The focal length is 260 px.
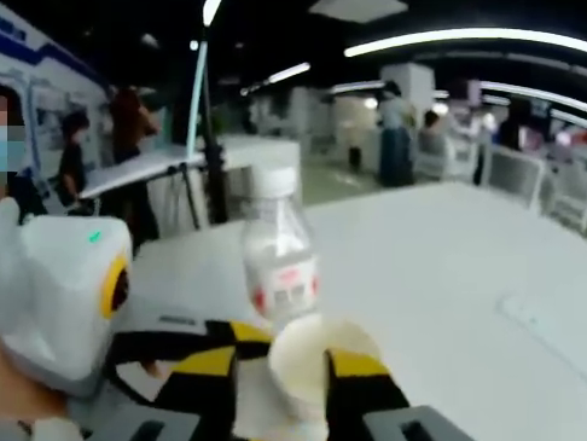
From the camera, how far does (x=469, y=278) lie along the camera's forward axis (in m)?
0.316

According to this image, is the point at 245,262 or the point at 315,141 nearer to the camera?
the point at 245,262

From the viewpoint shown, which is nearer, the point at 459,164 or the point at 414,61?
the point at 459,164

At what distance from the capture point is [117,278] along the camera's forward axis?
83mm

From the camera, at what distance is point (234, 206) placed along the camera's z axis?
212.5 cm

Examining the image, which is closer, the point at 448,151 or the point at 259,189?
the point at 259,189

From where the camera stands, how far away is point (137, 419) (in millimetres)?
45

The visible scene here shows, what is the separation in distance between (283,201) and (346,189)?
319.5cm

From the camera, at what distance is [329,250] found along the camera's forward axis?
16.32 inches

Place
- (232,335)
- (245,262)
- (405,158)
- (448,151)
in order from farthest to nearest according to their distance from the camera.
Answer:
(405,158) > (448,151) > (245,262) > (232,335)

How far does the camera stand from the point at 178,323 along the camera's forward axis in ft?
0.483

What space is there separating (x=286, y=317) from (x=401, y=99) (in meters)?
3.569

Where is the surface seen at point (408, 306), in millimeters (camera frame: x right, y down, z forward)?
(144, 103, 281)

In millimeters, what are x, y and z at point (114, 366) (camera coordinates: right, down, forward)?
(-100, 80, 100)

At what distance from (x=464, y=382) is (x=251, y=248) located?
0.237 metres

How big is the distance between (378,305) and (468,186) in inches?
30.53

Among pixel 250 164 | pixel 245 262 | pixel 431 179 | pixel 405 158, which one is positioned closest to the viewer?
pixel 245 262

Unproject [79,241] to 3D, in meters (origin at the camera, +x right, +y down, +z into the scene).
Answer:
(-0.079, 0.006, 0.070)

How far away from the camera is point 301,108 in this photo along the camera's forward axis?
16.132 ft

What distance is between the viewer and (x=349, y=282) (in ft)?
1.097

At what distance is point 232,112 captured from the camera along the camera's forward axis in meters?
4.668

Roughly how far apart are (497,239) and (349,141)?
4.500 metres

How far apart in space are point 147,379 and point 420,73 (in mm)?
5593
